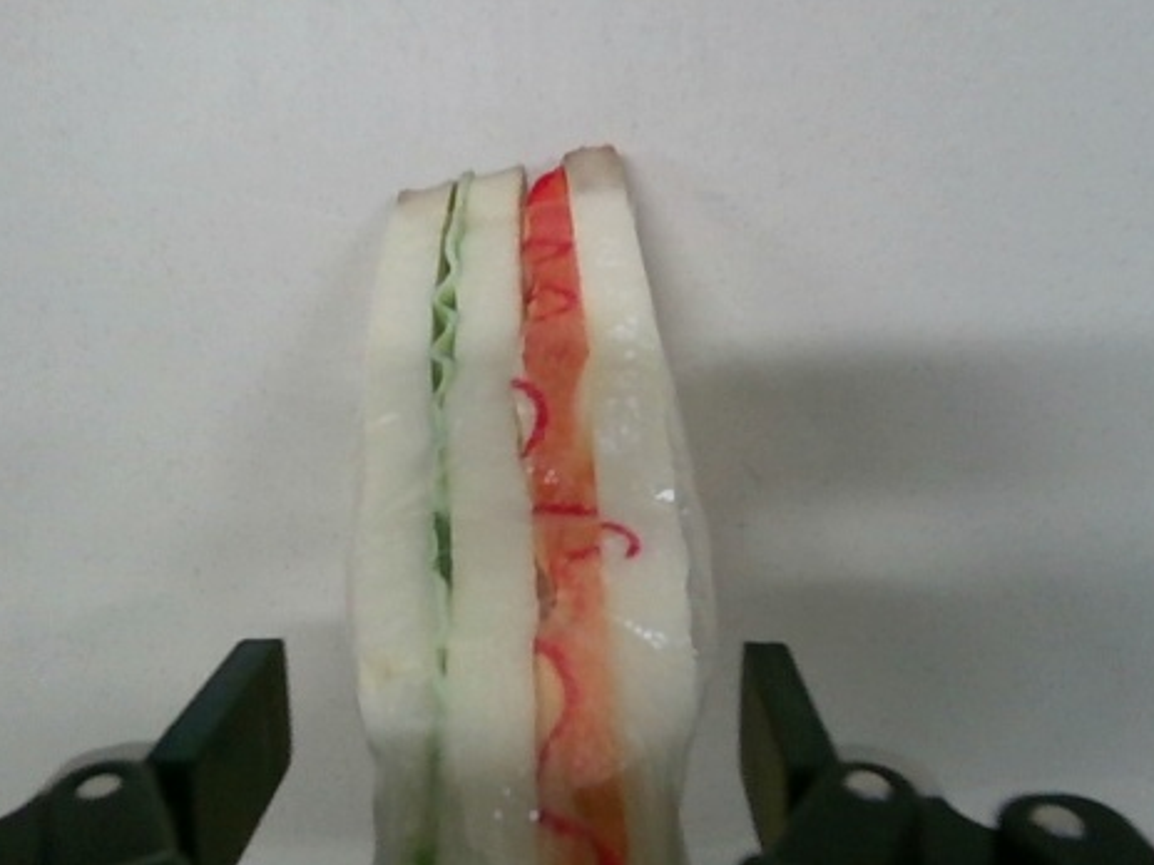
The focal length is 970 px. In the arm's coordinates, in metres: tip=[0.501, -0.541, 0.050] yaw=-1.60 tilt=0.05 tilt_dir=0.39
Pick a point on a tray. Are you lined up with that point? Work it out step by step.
Tray: at (991, 103)
Where the gripper would land: (519, 672)
Offset right in the picture ≈ 0.093 m
Offset up in the picture ≈ 0.100 m
Picture right, in the arm's axes = (cos(yaw), sin(yaw)) = (cos(-1.60), sin(-1.60)) = (-0.029, -1.000)
Picture up, in the arm's axes = (-sin(yaw), cos(yaw)) = (1.000, -0.029)
Move = offset right · picture right + offset up · picture up = 0.093 · (-0.029, -1.000) + 0.100 · (1.000, -0.029) = (0.097, -0.096) m
Target = tip + move = (0.501, -0.541) + (0.097, -0.096) = (0.598, -0.637) m
Length of the move = √(0.097² + (-0.096)²) = 0.136 m
Lined up (within 0.02 m)? 0.136 ≥ 0.02, so no
